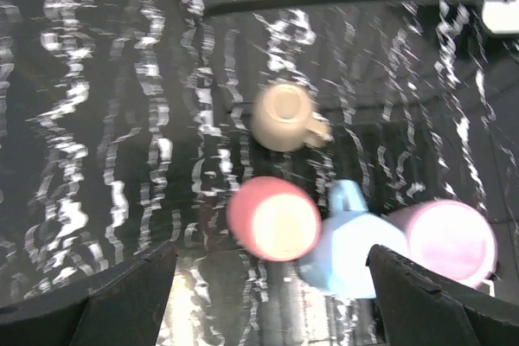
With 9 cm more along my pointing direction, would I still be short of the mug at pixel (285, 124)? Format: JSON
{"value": true}
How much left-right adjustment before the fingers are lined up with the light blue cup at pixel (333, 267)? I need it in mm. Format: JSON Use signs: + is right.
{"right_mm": 44}
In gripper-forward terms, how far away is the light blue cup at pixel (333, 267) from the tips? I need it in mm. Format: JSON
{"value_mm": 50}
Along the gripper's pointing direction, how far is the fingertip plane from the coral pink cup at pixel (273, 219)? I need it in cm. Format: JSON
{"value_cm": 7.5}
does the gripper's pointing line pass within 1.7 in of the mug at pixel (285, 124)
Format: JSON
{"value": false}
